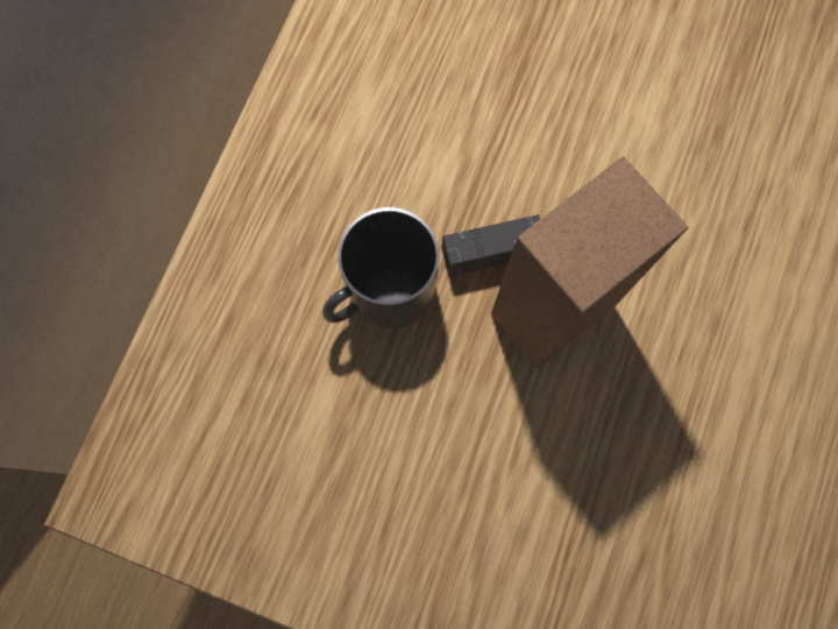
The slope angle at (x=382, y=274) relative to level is 0°.
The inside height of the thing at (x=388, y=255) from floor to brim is 0.098 m.
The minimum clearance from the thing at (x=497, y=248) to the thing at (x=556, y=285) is 0.014 m.
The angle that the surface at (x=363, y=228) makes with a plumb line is 0°.
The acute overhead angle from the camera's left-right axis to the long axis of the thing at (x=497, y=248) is 13°.
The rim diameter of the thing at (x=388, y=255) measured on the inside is 0.081 m.
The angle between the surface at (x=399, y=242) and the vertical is 3°.
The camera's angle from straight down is 14°.
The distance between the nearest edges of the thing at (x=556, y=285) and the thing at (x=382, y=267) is 0.055 m.
